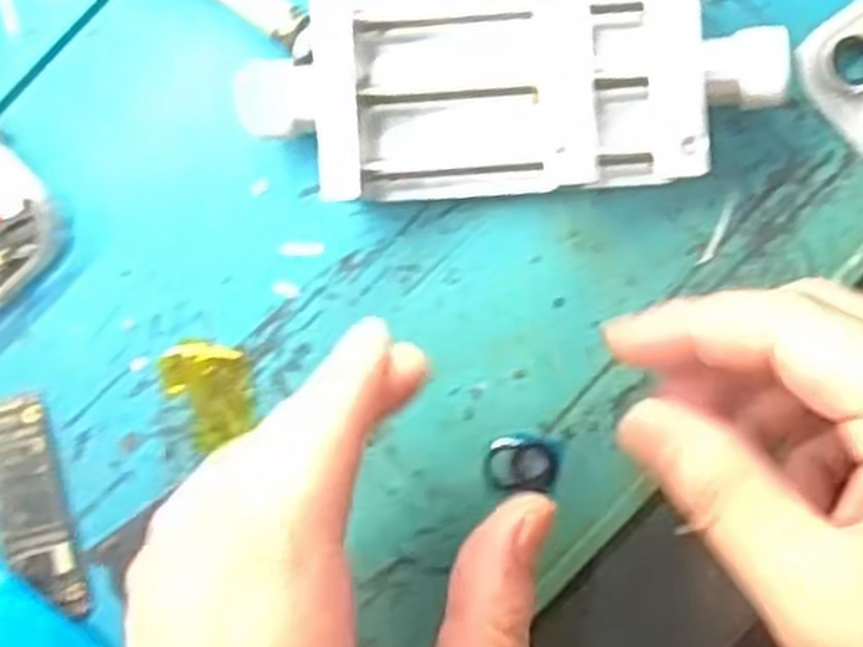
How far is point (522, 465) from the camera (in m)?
0.283
